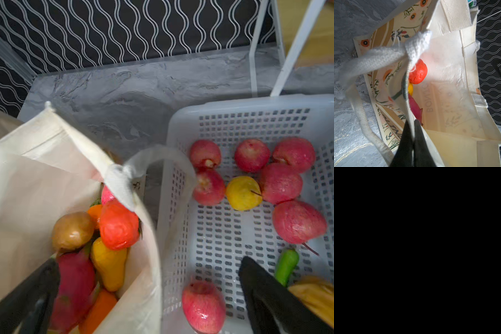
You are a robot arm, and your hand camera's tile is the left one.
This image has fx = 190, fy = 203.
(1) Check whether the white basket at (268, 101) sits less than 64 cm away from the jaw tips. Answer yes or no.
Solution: yes
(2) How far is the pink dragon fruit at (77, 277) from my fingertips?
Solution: About 0.238 m straight-line.
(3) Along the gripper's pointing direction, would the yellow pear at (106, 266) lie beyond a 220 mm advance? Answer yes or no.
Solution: no
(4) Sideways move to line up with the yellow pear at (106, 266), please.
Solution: Roughly 0.068 m left for the yellow pear at (106, 266).
